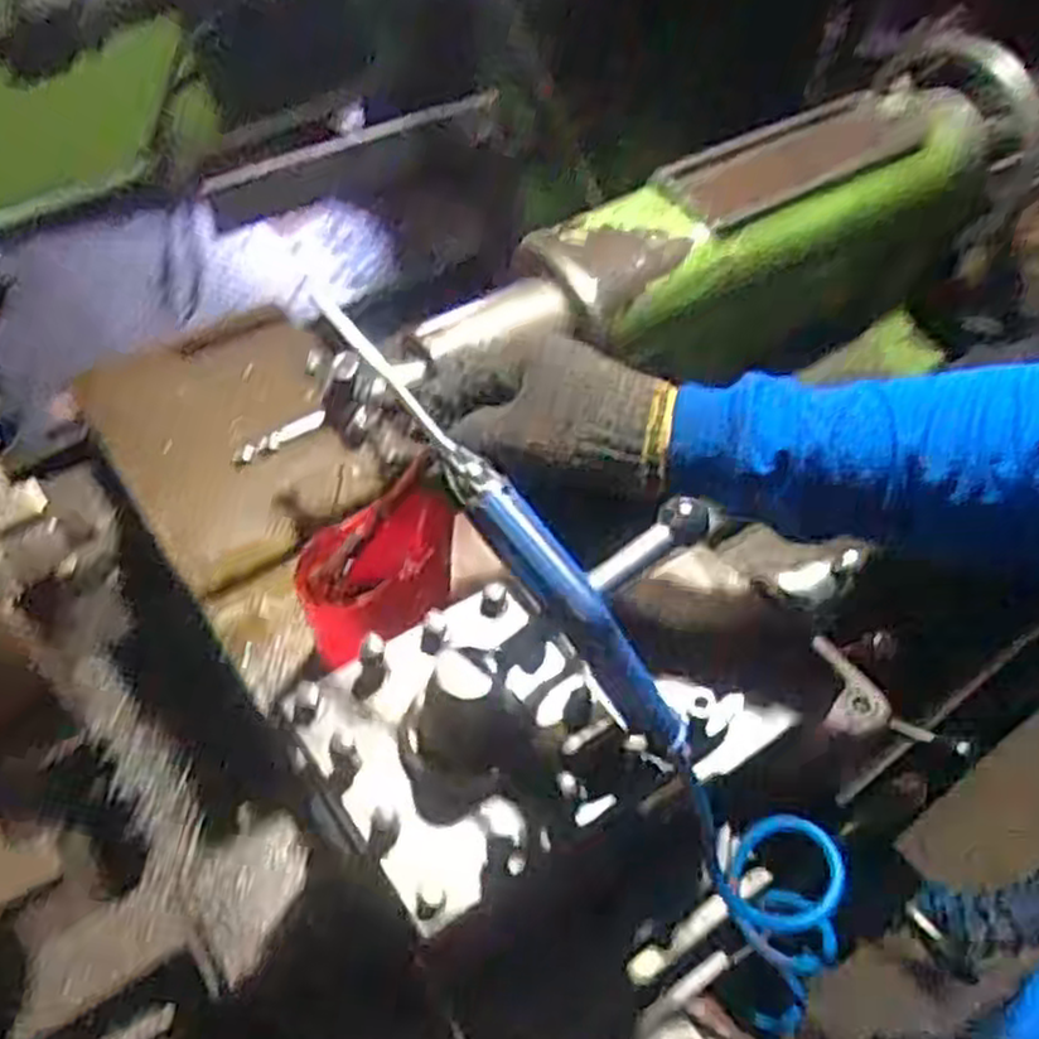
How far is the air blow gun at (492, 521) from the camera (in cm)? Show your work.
Endpoints: (310, 324), (677, 718)
Actual size ≈ 24.1 cm
Size in the image = √((677 − 310)² + (718 − 324)²) = 538 px
Focal length ≈ 950 px
Depth = focal length × actual size / size in the image = 950 × 24.1 / 538 = 42.6 cm
